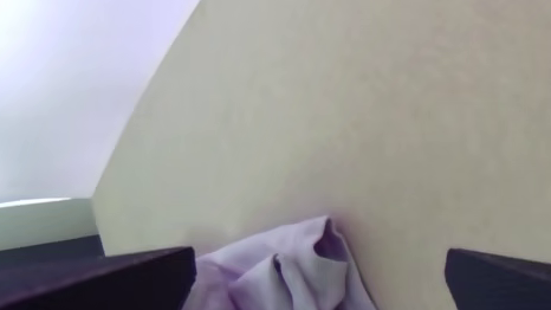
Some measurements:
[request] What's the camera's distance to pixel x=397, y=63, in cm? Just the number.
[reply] 24.3
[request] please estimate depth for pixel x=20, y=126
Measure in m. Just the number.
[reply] 0.700
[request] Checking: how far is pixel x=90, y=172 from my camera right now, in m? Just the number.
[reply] 1.030
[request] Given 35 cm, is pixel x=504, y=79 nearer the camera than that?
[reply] yes
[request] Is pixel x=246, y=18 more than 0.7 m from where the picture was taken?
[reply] no
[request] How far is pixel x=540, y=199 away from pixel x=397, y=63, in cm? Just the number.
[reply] 12.1
